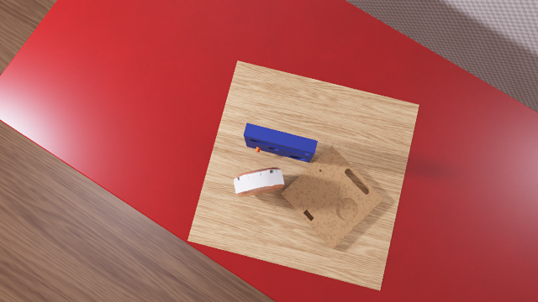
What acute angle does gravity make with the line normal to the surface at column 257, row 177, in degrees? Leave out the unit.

1

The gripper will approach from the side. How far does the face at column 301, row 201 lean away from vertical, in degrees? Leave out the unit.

90

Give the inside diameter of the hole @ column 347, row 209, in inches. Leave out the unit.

1.6

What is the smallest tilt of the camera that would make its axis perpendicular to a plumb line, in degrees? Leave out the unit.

81

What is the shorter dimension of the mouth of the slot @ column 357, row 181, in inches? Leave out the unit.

0.5

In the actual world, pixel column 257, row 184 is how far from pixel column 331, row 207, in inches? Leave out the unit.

6.0

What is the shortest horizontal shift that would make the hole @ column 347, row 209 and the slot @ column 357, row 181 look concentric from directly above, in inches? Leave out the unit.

2.1

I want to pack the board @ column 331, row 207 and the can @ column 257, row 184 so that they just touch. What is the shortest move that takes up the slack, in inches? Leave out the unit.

0.4

